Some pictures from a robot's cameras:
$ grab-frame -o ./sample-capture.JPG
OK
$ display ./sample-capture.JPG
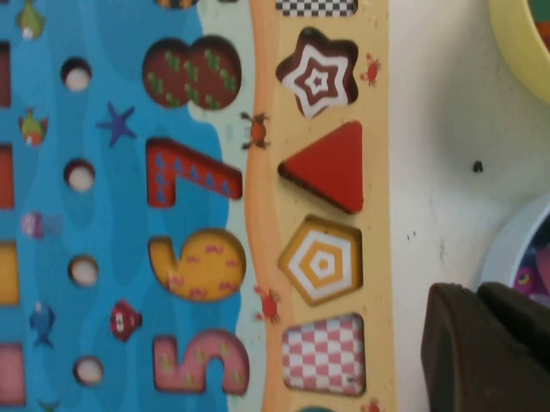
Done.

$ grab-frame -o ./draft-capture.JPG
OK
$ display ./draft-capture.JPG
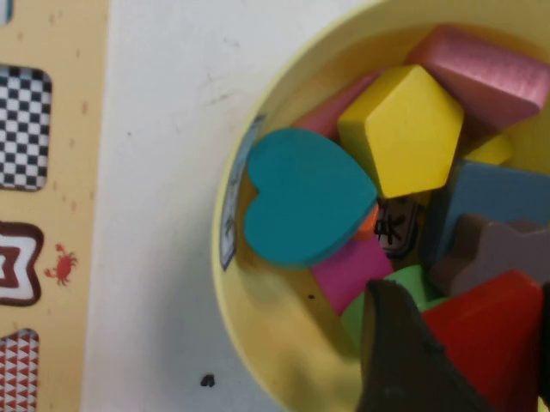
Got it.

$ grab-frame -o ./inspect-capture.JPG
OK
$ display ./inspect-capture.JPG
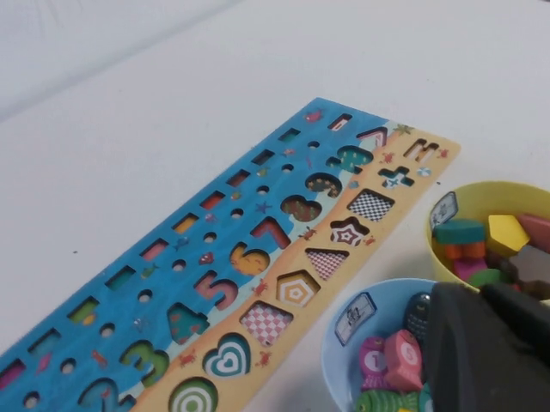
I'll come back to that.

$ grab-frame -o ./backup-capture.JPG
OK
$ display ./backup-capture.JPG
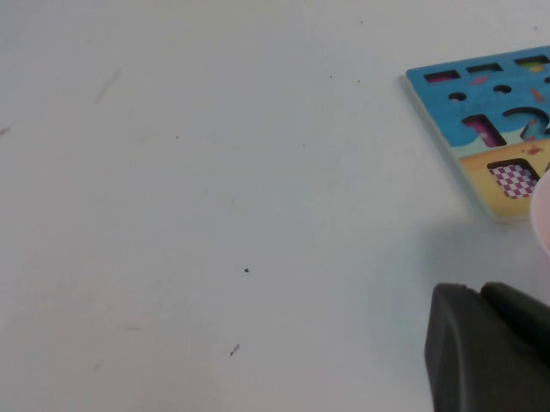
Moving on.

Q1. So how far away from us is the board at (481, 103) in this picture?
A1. 14.4 in

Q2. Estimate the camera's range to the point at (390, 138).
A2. 13.9 in

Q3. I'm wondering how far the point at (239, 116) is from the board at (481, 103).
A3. 6.8 in

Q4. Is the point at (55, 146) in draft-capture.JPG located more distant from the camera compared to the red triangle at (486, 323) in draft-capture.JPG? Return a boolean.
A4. True

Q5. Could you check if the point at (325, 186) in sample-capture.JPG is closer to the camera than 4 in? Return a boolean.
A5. False

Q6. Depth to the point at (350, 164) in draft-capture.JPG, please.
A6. 5.2 in

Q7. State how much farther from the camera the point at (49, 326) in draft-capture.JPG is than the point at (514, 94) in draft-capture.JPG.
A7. 1.0 in

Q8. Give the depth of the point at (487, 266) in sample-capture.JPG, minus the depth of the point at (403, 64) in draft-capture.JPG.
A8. 2.7 in

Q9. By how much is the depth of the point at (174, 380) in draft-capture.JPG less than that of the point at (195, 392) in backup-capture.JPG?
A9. 2.3 in

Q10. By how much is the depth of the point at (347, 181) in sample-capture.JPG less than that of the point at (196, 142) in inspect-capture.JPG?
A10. 14.2 in

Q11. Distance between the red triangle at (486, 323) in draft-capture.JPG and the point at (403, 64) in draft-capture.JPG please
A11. 2.9 in

